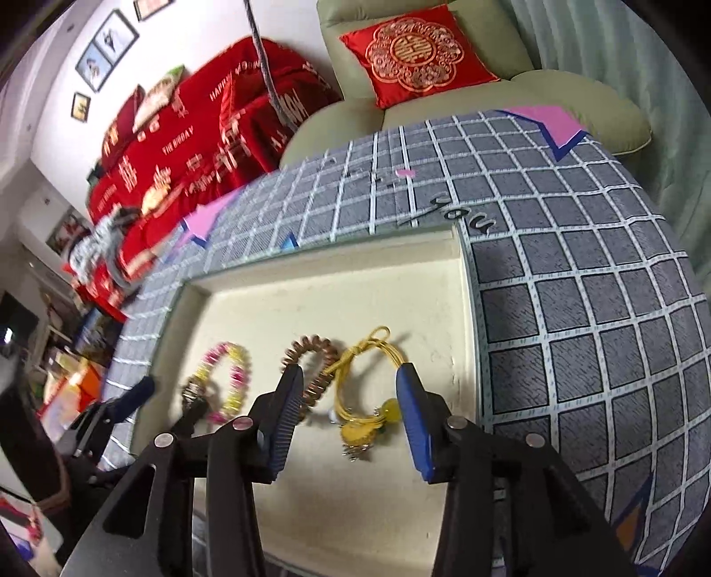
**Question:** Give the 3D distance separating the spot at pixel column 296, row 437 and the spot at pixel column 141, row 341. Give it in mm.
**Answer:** About 335 mm apart.

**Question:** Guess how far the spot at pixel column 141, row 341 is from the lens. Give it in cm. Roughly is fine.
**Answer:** The depth is 33 cm.

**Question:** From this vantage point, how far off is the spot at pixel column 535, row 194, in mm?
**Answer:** That's 184 mm.

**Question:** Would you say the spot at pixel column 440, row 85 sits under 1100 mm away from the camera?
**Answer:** yes

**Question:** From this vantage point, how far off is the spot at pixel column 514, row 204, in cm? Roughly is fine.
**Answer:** It's about 19 cm away.

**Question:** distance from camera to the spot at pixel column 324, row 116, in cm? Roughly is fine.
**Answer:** Close to 63 cm.

